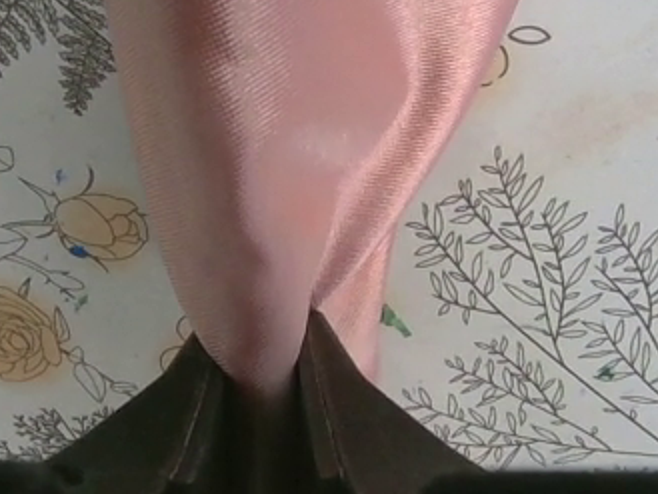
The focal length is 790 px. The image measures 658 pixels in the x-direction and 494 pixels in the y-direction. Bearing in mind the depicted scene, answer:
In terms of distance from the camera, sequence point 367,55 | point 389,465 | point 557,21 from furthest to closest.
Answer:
point 557,21
point 367,55
point 389,465

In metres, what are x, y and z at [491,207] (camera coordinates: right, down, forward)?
(0.031, -0.008, 0.155)

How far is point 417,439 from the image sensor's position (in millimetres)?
88

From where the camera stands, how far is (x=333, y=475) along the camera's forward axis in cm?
7.5

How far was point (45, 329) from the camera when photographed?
6.79 inches

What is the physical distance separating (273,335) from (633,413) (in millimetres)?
109

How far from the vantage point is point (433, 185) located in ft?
0.501

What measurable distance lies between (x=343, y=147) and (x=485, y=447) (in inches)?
4.23

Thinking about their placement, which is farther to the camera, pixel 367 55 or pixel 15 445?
pixel 15 445

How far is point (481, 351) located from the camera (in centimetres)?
17.4

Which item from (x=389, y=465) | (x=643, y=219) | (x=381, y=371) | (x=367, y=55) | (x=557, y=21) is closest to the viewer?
(x=389, y=465)

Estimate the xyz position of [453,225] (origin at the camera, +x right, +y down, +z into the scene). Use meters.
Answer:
(0.024, -0.004, 0.157)

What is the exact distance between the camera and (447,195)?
154mm

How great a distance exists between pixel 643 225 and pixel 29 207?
0.122 meters

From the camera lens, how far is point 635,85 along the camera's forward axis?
14.2cm

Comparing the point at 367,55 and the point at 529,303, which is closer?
the point at 367,55

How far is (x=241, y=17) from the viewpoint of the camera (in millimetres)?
98

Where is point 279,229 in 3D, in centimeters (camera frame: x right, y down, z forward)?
(-0.7, -0.2, 10.7)

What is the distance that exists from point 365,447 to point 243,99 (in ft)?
0.151

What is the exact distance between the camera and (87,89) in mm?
143

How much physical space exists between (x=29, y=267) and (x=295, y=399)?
0.081 m

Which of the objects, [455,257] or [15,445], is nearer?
[455,257]
